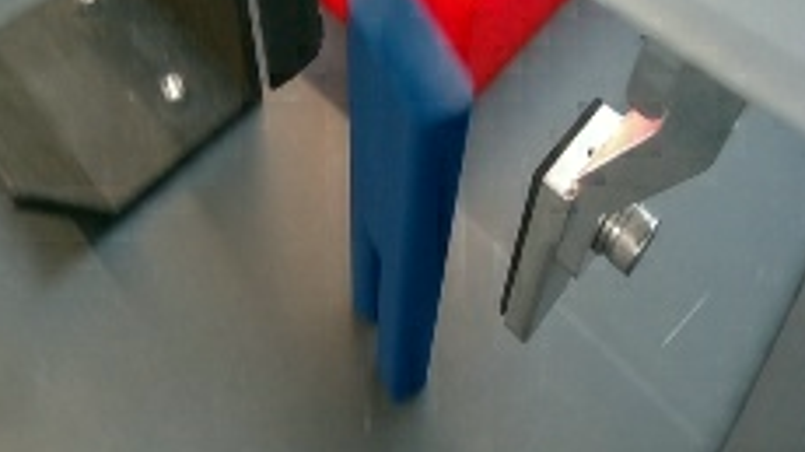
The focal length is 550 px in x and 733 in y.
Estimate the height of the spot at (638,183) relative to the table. 4.1in
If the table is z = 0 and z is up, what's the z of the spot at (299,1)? 3.7in
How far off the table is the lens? 7.0in
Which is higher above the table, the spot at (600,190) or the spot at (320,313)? the spot at (600,190)
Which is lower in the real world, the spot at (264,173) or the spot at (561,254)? the spot at (264,173)
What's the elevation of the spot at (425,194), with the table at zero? 3.3in
